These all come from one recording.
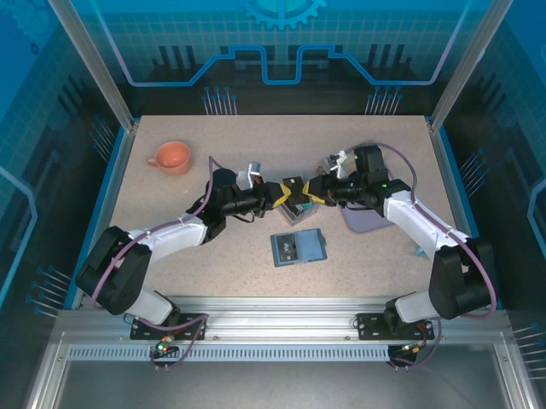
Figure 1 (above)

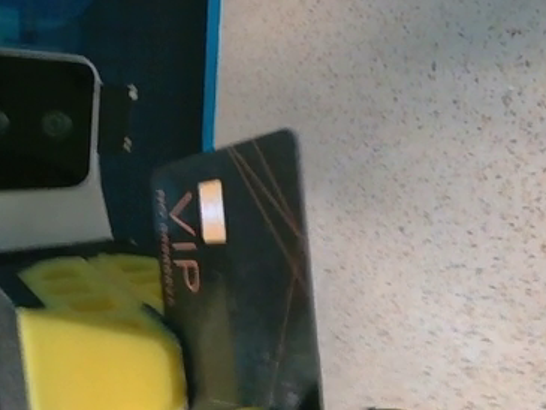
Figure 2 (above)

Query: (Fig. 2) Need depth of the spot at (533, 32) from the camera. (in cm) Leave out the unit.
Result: 28.0
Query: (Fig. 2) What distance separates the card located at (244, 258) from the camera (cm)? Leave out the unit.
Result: 9.9
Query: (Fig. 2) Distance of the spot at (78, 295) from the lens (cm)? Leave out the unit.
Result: 14.2
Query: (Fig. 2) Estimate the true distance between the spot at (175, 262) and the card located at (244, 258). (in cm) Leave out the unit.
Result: 2.7
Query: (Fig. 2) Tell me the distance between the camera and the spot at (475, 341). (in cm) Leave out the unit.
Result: 32.0
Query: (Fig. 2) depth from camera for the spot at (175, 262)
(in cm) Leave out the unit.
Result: 12.2
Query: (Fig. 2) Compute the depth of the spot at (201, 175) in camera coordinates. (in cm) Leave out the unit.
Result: 10.8
